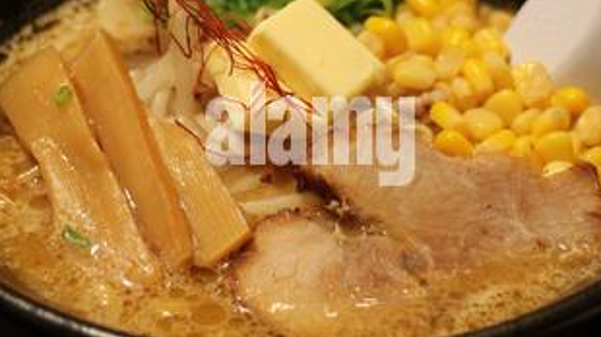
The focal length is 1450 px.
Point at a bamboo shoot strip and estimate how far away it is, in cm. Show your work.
Pixel: (74, 169)
Edges: (22, 66), (134, 283)
Size in pixels = √((134 - 22)² + (283 - 66)²) = 244 px
True size ≈ 5.9 cm
Depth = focal length · true size / size in pixels = 1450 · 5.9 / 244 = 35.1 cm
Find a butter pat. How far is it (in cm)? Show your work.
Pixel: (315, 53)
Edges: (260, 24), (377, 84)
Size in pixels = √((377 - 260)² + (84 - 24)²) = 131 px
True size ≈ 3.3 cm
Depth = focal length · true size / size in pixels = 1450 · 3.3 / 131 = 36.5 cm
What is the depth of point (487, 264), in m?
0.33
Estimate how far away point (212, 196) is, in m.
0.34
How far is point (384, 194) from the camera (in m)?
0.34
